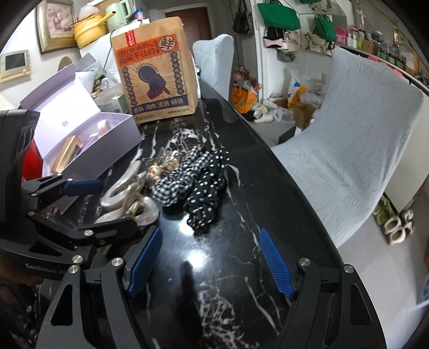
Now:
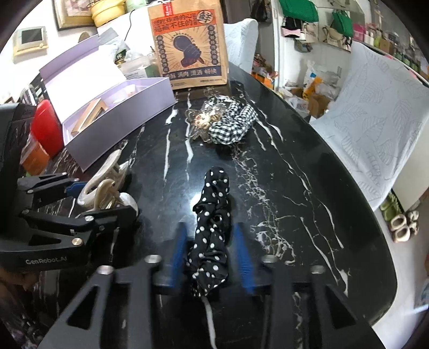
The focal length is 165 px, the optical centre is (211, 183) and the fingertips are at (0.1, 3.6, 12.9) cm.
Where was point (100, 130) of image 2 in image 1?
[75, 172]
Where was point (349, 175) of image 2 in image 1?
[312, 213]
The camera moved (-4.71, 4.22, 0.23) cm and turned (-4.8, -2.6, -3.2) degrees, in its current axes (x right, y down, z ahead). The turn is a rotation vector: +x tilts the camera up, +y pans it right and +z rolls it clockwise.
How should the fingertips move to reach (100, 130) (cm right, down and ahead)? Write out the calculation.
In image 1: (75, 172)
Lens distortion: too large to triangulate
Depth ≈ 21.1 cm
Right of the camera ≈ -17.6 cm
Down from the camera ≈ -8.4 cm
From the fingertips = (right, down, depth) - fingertips = (-17.6, -8.4, 21.1) - (0.1, 3.6, 12.9) = (-17.7, -12.0, 8.2) cm
Between the fingers? no
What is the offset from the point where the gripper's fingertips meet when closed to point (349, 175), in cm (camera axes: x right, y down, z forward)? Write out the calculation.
In image 1: (312, 213)
Lens distortion: too large to triangulate
Depth ≈ 14.3 cm
Right of the camera ≈ 16.1 cm
Down from the camera ≈ -0.9 cm
From the fingertips = (right, down, depth) - fingertips = (16.1, -0.9, 14.3) - (0.1, 3.6, 12.9) = (16.0, -4.5, 1.4) cm
Between the fingers? no
